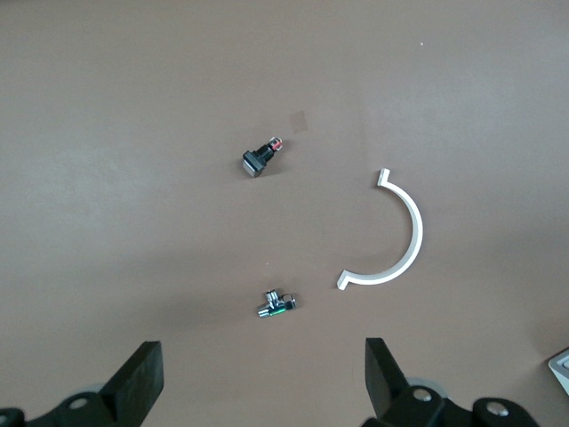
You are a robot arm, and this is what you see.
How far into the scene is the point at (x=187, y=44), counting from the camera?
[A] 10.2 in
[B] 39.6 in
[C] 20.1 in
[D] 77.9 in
C
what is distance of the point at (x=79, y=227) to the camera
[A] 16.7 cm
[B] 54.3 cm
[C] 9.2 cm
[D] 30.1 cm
B
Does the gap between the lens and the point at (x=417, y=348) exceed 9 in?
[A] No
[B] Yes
B
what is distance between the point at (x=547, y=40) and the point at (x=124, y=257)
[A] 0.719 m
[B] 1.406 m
A
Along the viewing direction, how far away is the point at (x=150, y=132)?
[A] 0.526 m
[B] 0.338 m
A
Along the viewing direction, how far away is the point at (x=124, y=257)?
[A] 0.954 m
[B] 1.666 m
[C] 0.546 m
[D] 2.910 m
C
